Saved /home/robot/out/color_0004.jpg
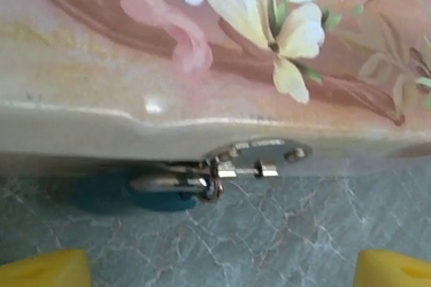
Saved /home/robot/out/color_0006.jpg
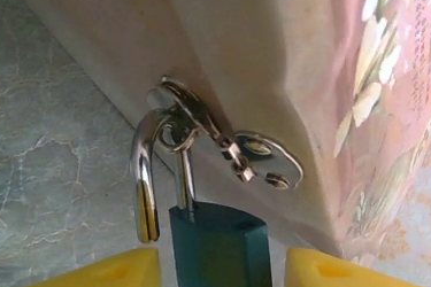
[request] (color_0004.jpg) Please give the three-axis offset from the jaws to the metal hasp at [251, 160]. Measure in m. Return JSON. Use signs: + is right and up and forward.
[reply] {"right_m": 0.006, "up_m": 0.021, "forward_m": 0.010}
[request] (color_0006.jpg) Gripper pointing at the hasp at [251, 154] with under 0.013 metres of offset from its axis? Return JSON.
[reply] {"answer": false}
